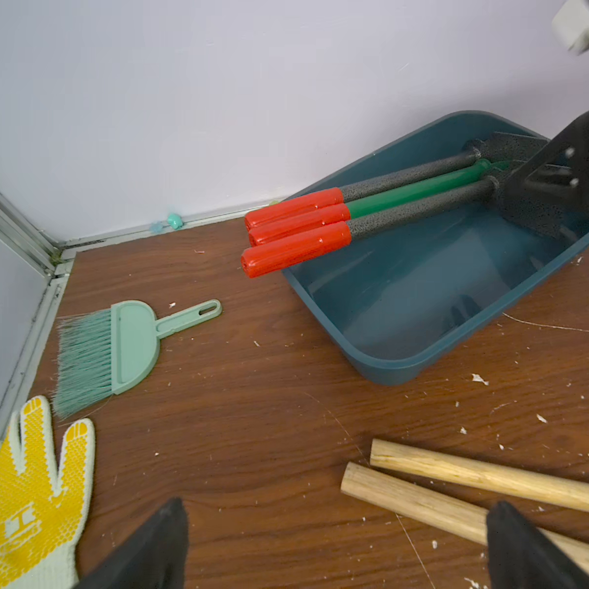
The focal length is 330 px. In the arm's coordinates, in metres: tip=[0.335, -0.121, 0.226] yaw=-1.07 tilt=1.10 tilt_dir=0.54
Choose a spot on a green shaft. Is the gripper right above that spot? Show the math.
Green shaft: pixel (402, 195)
Where the gripper would land: (351, 554)
Offset right in the picture ≈ 0.073 m
Offset up in the picture ≈ 0.320 m
Picture right, in the arm's axes = (cos(yaw), sin(yaw)) = (cos(-1.07), sin(-1.07)) = (0.480, -0.877)
Picture up, in the arm's axes = (-sin(yaw), cos(yaw)) = (0.877, 0.480)
Move = offset right × picture right + offset up × picture up = 0.073 × (0.480, -0.877) + 0.320 × (0.877, 0.480) = (0.316, 0.090) m
Goal = tip + move = (0.335, -0.121) + (0.316, 0.090) = (0.651, -0.031) m
Distance to move = √(0.316² + 0.090²) = 0.329 m
Lined up (within 0.02 m)? 0.329 ≥ 0.02, so no
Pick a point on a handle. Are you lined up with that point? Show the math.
Handle: pixel (173, 324)
Where the gripper would land: (351, 554)
Offset right in the picture ≈ -0.204 m
Offset up in the picture ≈ 0.214 m
Picture right, in the arm's axes = (cos(yaw), sin(yaw)) = (cos(-1.07), sin(-1.07)) = (0.480, -0.877)
Picture up, in the arm's axes = (-sin(yaw), cos(yaw)) = (0.877, 0.480)
Move = offset right × picture right + offset up × picture up = -0.204 × (0.480, -0.877) + 0.214 × (0.877, 0.480) = (0.090, 0.282) m
Goal = tip + move = (0.335, -0.121) + (0.090, 0.282) = (0.425, 0.161) m
Distance to move = √(0.090² + 0.282²) = 0.296 m
Lined up (within 0.02 m)? 0.296 ≥ 0.02, so no
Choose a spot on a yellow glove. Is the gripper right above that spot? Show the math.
Yellow glove: pixel (19, 516)
Where the gripper would land: (351, 554)
Offset right in the picture ≈ -0.294 m
Offset up in the picture ≈ 0.027 m
Picture right, in the arm's axes = (cos(yaw), sin(yaw)) = (cos(-1.07), sin(-1.07)) = (0.480, -0.877)
Picture up, in the arm's axes = (-sin(yaw), cos(yaw)) = (0.877, 0.480)
Move = offset right × picture right + offset up × picture up = -0.294 × (0.480, -0.877) + 0.027 × (0.877, 0.480) = (-0.117, 0.271) m
Goal = tip + move = (0.335, -0.121) + (-0.117, 0.271) = (0.218, 0.150) m
Distance to move = √((-0.117)² + 0.271²) = 0.295 m
Lined up (within 0.02 m)? 0.295 ≥ 0.02, so no
